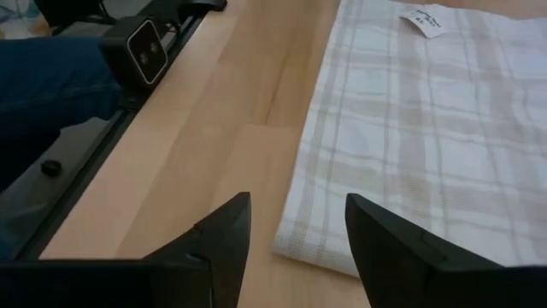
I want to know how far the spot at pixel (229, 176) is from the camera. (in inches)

Approx. 7.8 inches.

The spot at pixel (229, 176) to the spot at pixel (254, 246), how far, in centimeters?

Approx. 5.4 centimeters.

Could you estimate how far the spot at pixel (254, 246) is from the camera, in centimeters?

Approx. 16.7 centimeters.

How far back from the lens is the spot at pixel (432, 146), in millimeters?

Approx. 209 millimeters.

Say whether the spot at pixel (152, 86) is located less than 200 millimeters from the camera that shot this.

No.

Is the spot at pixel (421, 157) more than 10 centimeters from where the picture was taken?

Yes.

